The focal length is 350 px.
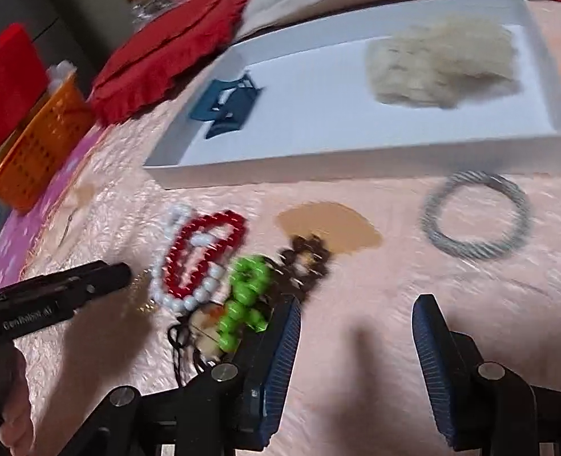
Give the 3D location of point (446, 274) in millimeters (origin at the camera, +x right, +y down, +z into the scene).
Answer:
(81, 24, 159)

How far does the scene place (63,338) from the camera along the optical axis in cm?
28.7

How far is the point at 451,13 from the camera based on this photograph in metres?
0.27

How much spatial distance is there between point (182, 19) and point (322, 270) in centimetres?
47.6

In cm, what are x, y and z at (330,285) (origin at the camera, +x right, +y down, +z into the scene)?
(2.6, 3.1, 18.8)

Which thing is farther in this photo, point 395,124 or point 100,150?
point 100,150

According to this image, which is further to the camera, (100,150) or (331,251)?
(100,150)

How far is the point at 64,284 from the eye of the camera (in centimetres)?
19.5

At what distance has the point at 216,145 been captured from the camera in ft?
1.08

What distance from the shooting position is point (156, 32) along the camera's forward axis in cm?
49.3

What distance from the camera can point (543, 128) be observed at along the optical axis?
171 millimetres

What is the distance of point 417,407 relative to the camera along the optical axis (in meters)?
0.13

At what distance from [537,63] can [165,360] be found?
0.35 meters

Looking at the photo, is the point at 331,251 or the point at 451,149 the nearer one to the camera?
the point at 451,149

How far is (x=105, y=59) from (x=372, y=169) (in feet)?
6.42

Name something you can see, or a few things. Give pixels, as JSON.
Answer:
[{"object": "silver bangle", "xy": [479, 219]}]

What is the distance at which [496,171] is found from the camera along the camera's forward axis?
17.1cm

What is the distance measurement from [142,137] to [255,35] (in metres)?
0.21
